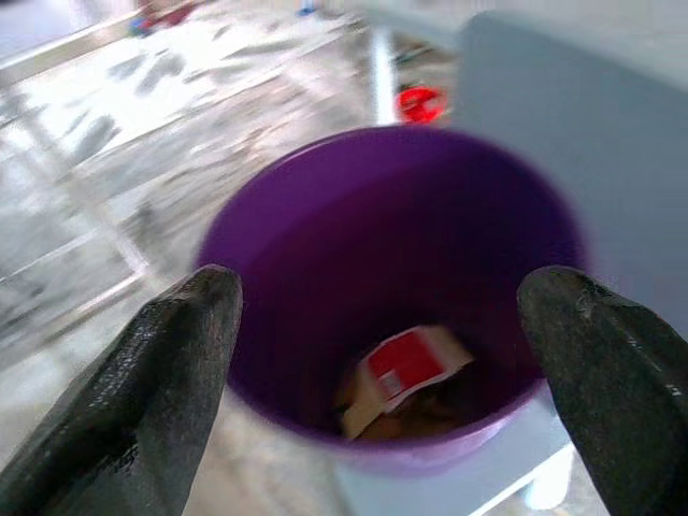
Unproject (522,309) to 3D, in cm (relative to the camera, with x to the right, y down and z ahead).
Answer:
(4.2, 1.3, 10.2)

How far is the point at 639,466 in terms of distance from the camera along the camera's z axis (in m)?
0.07

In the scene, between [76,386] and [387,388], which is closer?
[76,386]

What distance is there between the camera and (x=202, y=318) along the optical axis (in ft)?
0.25

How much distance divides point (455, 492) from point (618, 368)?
506 millimetres

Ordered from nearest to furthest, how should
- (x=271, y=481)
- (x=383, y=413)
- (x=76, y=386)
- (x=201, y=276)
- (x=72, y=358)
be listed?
(x=76, y=386) → (x=201, y=276) → (x=383, y=413) → (x=271, y=481) → (x=72, y=358)

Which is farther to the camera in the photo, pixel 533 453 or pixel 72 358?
pixel 72 358

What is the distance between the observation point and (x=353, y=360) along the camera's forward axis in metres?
0.57

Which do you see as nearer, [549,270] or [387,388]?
[549,270]

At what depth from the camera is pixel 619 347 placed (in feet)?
0.22

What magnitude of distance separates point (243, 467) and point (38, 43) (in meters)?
0.76

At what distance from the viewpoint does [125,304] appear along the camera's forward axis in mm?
1167

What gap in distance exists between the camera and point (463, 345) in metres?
0.53

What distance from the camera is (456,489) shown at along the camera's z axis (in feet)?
1.64

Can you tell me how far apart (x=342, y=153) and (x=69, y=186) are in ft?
2.50

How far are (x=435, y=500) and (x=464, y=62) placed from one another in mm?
490

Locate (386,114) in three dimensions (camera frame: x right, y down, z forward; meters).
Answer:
(0.109, -0.367, 1.143)

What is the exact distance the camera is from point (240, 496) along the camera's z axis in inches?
32.39

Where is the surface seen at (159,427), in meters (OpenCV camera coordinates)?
(-0.026, 0.024, 0.061)

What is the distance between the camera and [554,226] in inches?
12.17

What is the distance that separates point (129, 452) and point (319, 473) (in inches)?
33.72

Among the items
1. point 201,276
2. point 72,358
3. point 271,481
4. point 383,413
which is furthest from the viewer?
point 72,358
